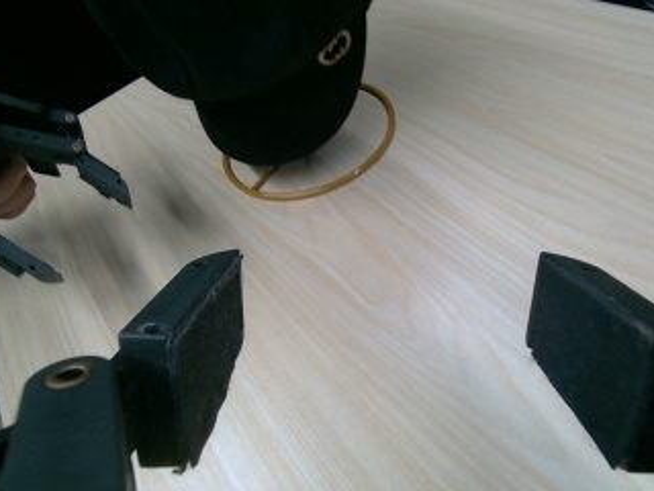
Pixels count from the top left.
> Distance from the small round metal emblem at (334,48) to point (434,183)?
11.8 cm.
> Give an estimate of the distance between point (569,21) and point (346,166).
25.6 cm.
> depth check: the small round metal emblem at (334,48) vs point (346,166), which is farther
Point (346,166).
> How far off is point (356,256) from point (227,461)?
14.7 cm.
